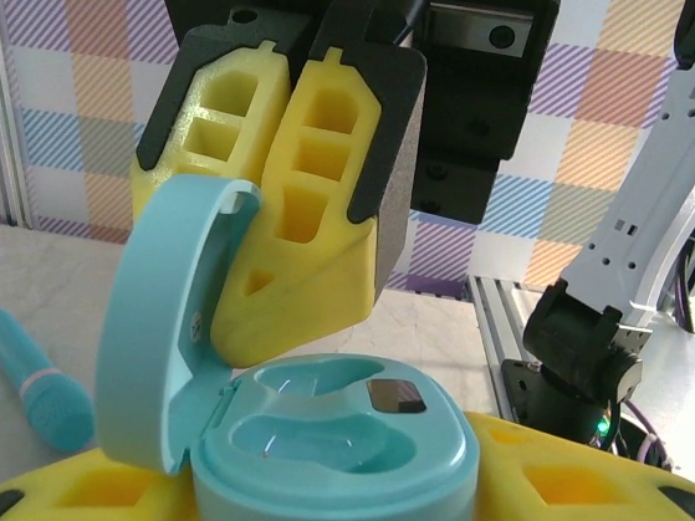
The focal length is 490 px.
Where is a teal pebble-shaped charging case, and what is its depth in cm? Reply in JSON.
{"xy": [330, 453], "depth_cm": 7.5}
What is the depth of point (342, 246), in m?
0.088
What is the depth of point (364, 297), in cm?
10.3
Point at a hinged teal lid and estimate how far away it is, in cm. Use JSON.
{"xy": [161, 371], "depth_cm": 6.2}
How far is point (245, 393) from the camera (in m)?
0.085
